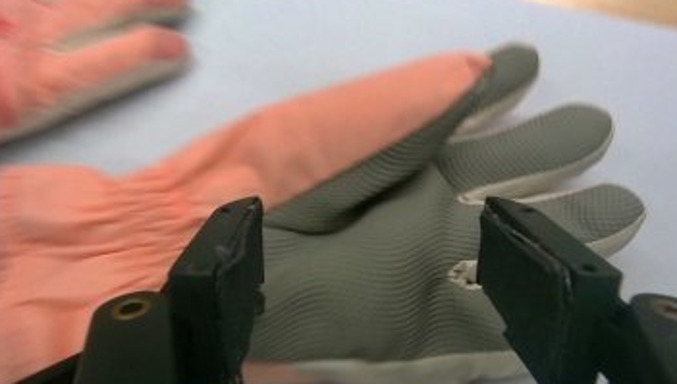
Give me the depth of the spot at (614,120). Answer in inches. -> Approximately 7.9 in
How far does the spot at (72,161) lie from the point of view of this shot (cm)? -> Approximately 18.9 cm
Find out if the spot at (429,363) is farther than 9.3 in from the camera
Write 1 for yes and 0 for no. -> 0
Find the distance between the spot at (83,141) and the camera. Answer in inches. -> Approximately 7.6 in
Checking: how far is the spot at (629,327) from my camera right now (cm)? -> Approximately 6.2 cm
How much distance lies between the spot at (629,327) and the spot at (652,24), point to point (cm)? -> Approximately 24.3 cm
